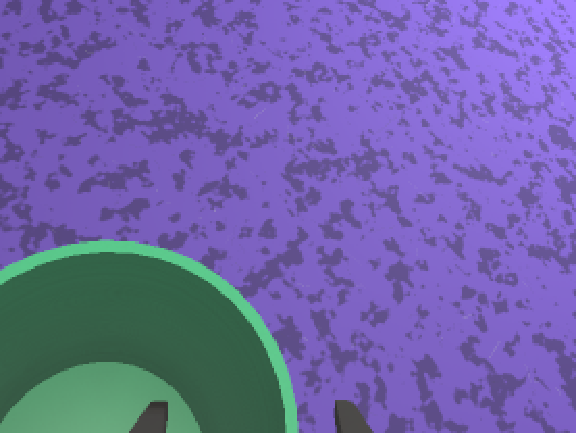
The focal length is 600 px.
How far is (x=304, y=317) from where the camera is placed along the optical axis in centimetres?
27.7

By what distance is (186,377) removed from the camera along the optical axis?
0.729 ft

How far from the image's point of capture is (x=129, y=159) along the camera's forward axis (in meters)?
0.288

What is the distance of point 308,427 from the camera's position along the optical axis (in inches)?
10.12

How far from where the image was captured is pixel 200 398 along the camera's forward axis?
222 millimetres

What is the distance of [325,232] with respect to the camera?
30.0 centimetres

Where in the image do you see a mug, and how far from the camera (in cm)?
(55, 419), 22.8 cm
